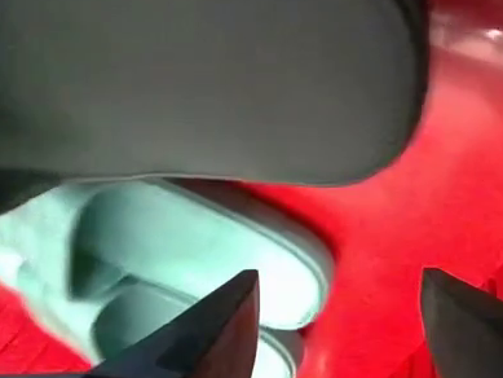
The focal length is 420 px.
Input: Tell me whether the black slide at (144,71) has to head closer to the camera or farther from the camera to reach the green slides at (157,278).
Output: farther
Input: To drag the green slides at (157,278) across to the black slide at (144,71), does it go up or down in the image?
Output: up
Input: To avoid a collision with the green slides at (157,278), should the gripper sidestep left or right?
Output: right
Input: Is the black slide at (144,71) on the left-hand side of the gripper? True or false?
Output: True.
